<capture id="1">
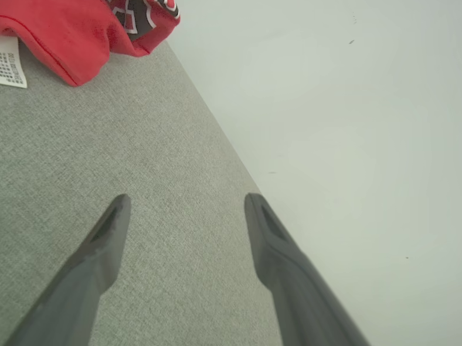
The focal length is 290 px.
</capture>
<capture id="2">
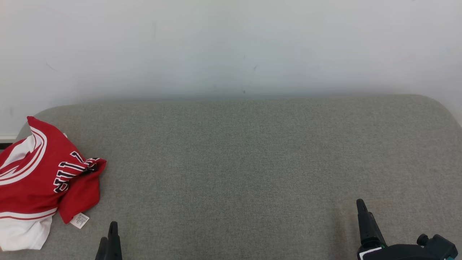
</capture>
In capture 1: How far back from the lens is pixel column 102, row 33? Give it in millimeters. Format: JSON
{"estimate_mm": 189}
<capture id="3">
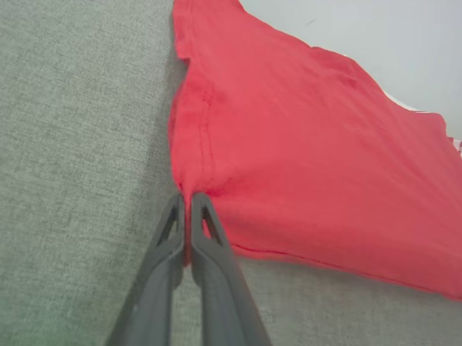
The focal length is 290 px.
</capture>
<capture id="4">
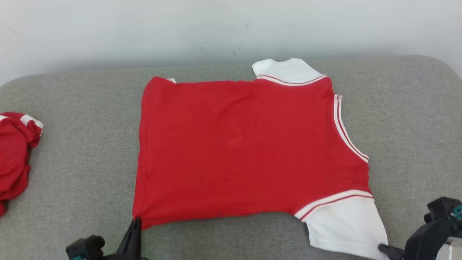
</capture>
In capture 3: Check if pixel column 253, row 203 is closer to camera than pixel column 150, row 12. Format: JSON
{"estimate": true}
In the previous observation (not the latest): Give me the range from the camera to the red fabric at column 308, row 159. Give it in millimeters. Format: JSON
{"estimate_mm": 216}
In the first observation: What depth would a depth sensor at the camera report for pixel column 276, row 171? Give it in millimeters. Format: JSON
{"estimate_mm": 698}
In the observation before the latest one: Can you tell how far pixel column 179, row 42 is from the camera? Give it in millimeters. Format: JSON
{"estimate_mm": 215}
